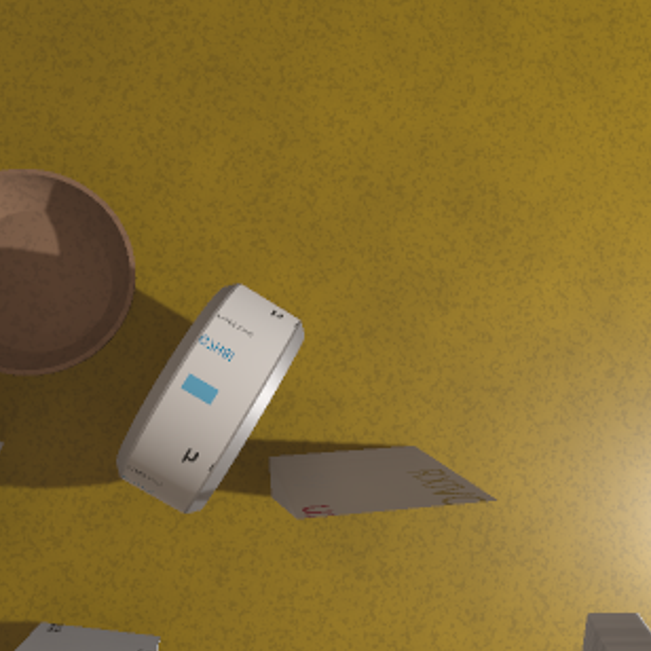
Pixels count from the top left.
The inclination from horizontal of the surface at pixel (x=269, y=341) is 36 deg.
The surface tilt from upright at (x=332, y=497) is 11 deg.
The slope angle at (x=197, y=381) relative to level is 1 deg.
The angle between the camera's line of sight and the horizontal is 77 deg.
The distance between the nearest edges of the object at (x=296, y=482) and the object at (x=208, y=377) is 0.6 inches.
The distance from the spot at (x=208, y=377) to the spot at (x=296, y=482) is 2.4 inches.
